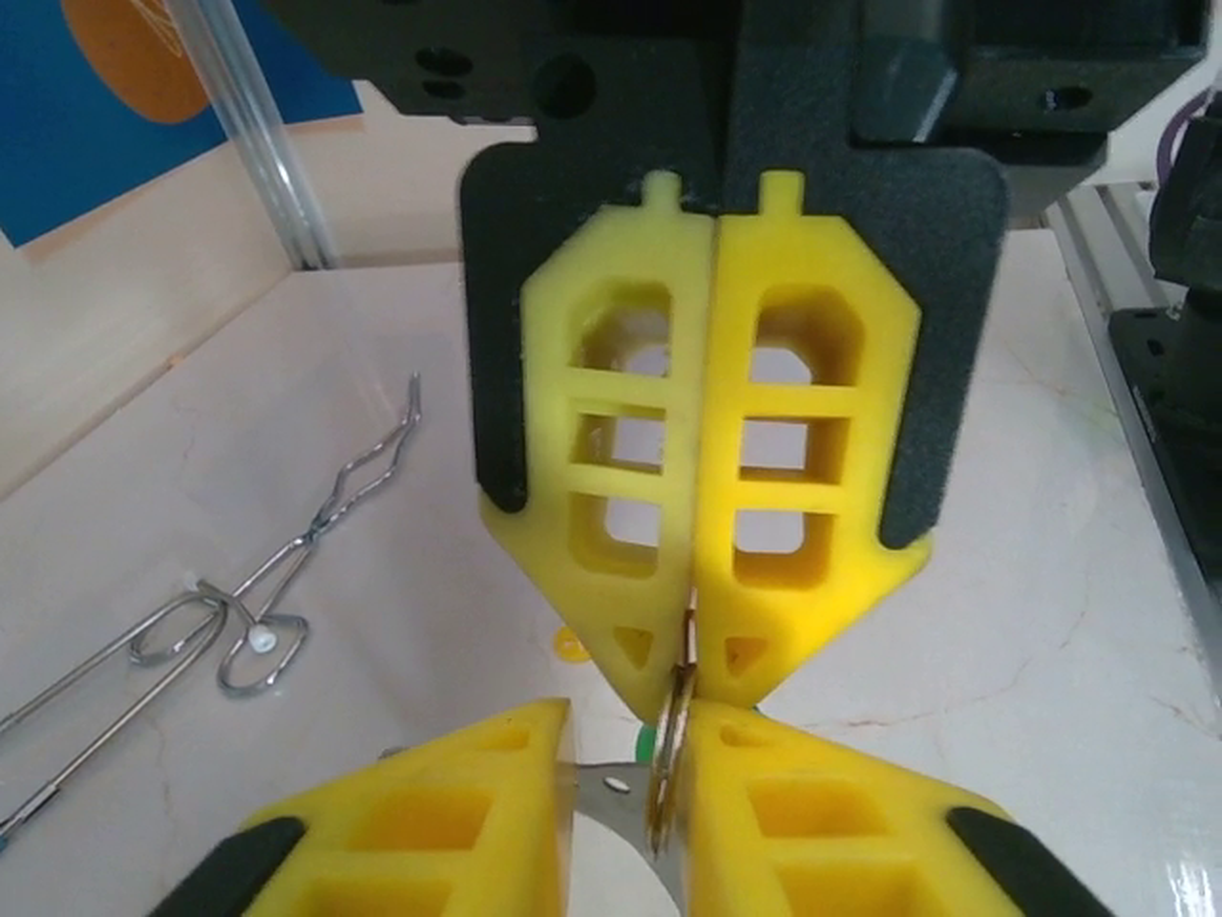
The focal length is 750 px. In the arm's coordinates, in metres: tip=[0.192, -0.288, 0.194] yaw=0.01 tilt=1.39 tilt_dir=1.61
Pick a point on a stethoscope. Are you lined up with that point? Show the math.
Stethoscope: at (289, 575)
Going straight down, the gripper lands at: (624, 737)
Error right in the picture ≈ -0.214 m
Error up in the picture ≈ 0.233 m
Picture right, in the arm's axes = (cos(yaw), sin(yaw)) = (cos(0.01), sin(0.01)) = (1.000, 0.010)
Picture up, in the arm's axes = (-sin(yaw), cos(yaw)) = (-0.010, 1.000)
Move = error right × picture right + error up × picture up = -0.214 × (1.000, 0.010) + 0.233 × (-0.010, 1.000) = (-0.216, 0.231) m
Target = tip + move = (0.192, -0.288) + (-0.216, 0.231) = (-0.024, -0.057) m
Length of the move = √((-0.216)² + 0.231²) = 0.316 m
Lined up (within 0.02 m)? 0.316 ≥ 0.02, so no
